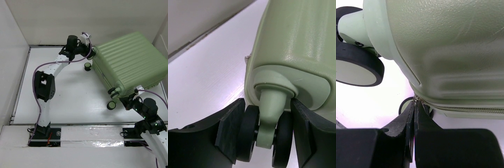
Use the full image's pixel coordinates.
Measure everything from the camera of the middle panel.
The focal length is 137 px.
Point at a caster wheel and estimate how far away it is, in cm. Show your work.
Location: (248, 137)
Edge pixels: (242, 161), (254, 105)
Size in the image = sqrt((254 - 242)^2 + (161 - 105)^2) = 57 px
Real size: about 4.7 cm
Depth = focal length * real size / size in the image = 137 * 4.7 / 57 = 11.3 cm
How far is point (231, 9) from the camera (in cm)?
42.7
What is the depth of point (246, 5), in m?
0.46
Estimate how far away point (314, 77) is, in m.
0.12
